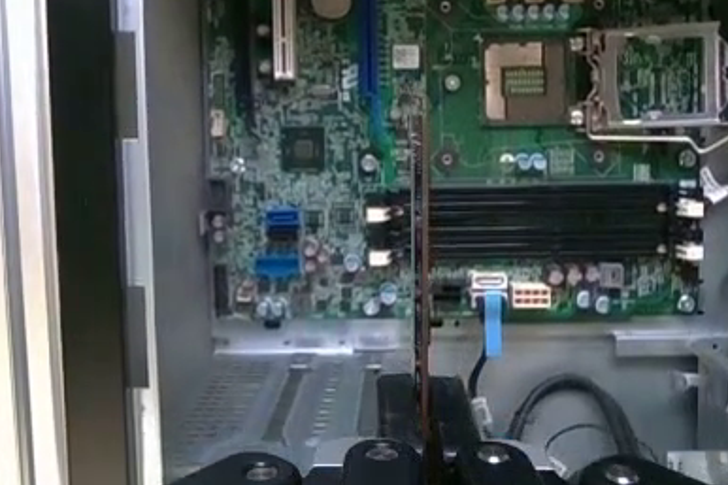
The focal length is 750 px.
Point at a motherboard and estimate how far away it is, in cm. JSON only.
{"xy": [506, 14], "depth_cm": 36.5}
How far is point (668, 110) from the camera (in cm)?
36.1
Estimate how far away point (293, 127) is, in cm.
37.1
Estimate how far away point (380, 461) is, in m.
0.12
